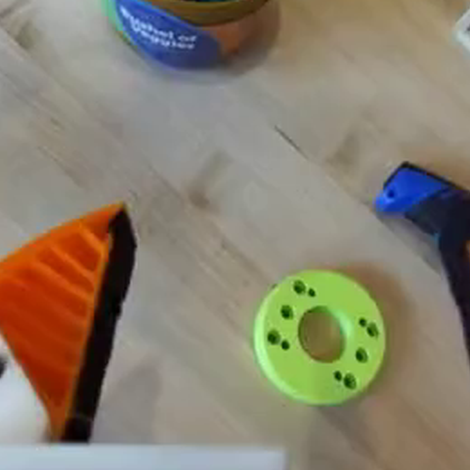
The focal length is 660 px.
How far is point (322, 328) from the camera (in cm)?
45.0
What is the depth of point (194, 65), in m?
0.490
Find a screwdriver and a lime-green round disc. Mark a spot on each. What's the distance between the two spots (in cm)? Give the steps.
Screwdriver: pixel (429, 197), depth ≈ 47.5 cm
Lime-green round disc: pixel (319, 337), depth ≈ 44.7 cm
Gap across the image ≈ 12.4 cm
Depth gap = 47.5 - 44.7 = 2.8 cm
Straight-line distance = √(gap across the image² + depth gap²) = √(12.4² + 2.8²) = 12.7 cm
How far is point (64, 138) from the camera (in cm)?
46.2
